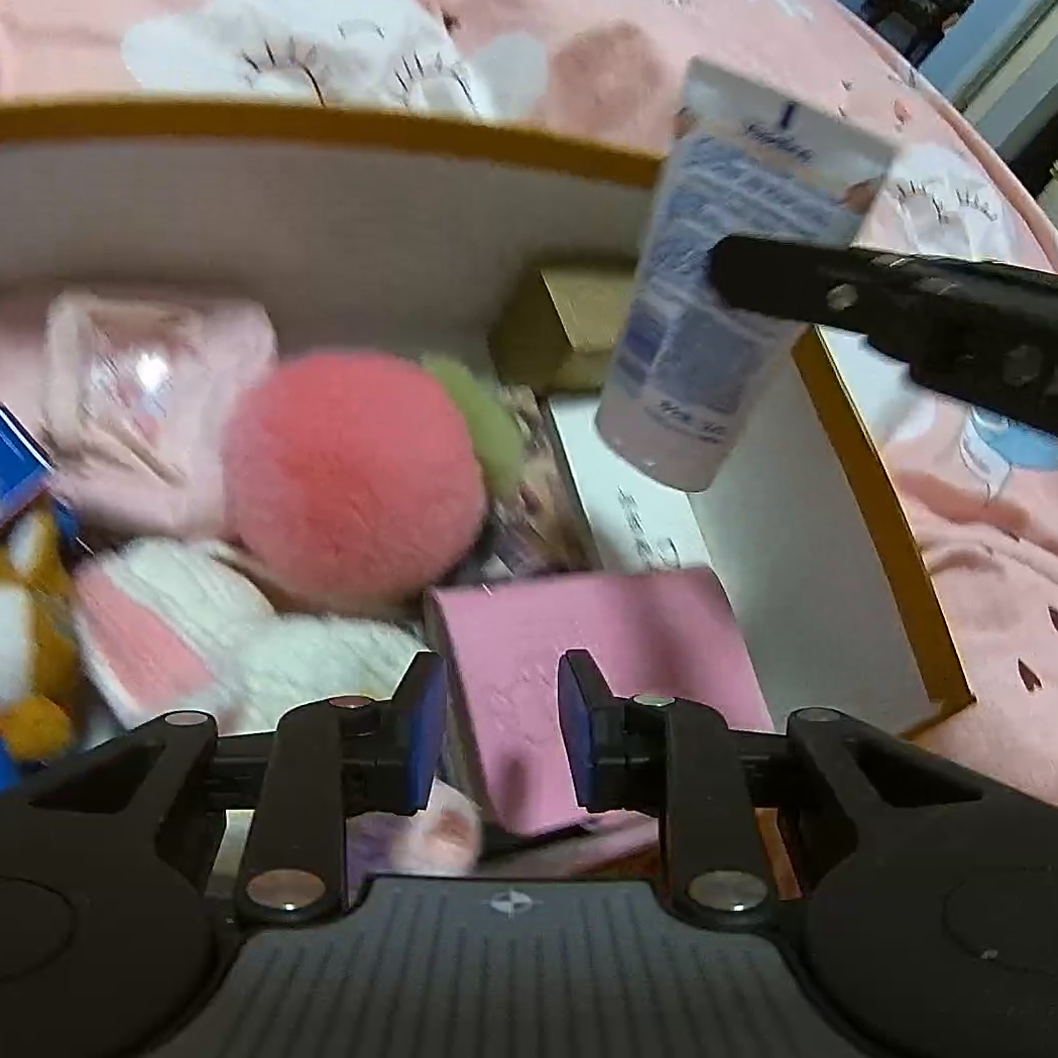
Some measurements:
Copying the photo's arrangement of the pink wallet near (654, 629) and the pompom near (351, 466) onto a shelf, which side would the pink wallet occupy, left or right?
right
Reading the picture upward from its lower edge, which comes last, the pompom or the pink wallet?
the pompom
A person stands across from the camera looking straight at it. To that person, is the pink wallet on the right or left side of the pompom?
left
